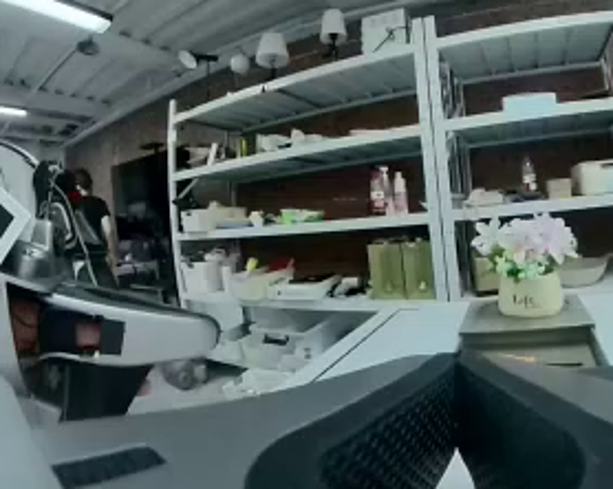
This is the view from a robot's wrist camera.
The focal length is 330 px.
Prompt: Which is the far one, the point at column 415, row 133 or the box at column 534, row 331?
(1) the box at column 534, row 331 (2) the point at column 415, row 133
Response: (2)

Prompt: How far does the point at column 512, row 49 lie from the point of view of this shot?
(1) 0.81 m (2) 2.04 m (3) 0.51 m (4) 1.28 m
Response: (4)

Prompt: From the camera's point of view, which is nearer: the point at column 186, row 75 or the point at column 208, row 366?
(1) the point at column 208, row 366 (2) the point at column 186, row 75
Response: (1)

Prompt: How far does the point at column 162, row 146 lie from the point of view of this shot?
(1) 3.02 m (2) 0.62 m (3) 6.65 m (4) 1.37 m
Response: (1)

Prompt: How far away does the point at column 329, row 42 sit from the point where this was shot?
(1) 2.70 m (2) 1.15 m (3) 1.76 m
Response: (3)

